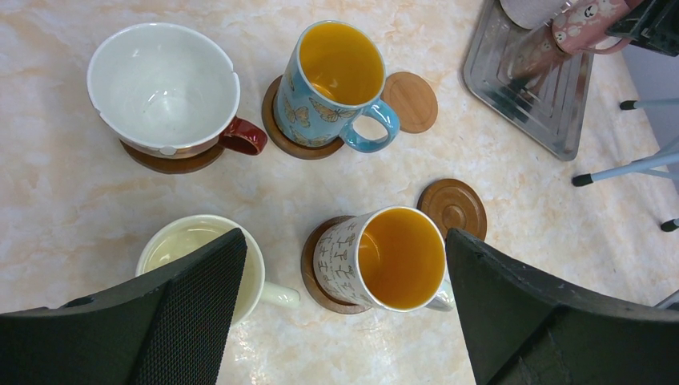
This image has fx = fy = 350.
> How far to the side of the end effector does the blue cup lie (mm)? Just the number. Count left as positive.
10
> By how much, and which way, is the dark coaster @ (x=335, y=305) off to the side of the gripper (mm)? Just the number. Positive means left.
10
> For alignment with the red handle @ (x=243, y=138), would you move the gripper left or right?
left
> Determine if the end effector, advanced 100 mm along its pointing direction, would still be short of the red handle @ (x=243, y=138). (Y/N)
Y
> Would moving the gripper 550 mm in its pointing direction leave it still before the blue cup? (Y/N)
N
